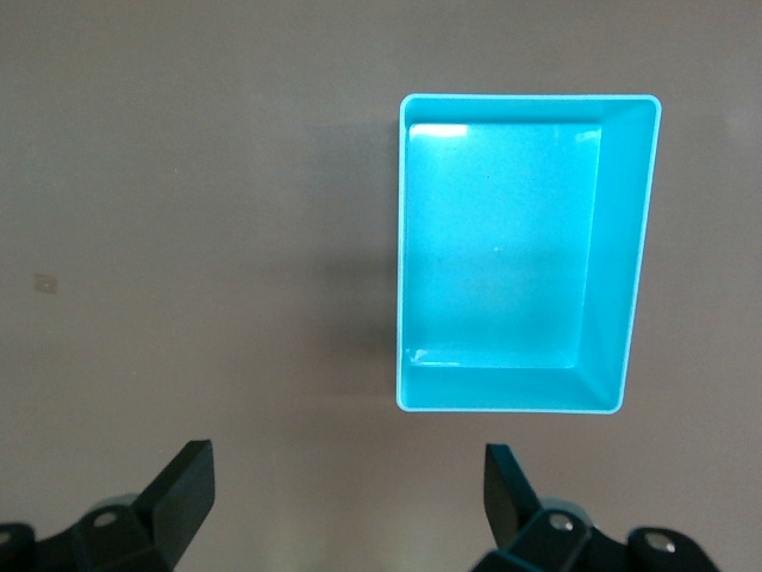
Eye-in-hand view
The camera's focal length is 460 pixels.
[request] 4 inches wide hole, the blue box near (525, 190) pass or not
A. Yes
B. No
[reply] B.
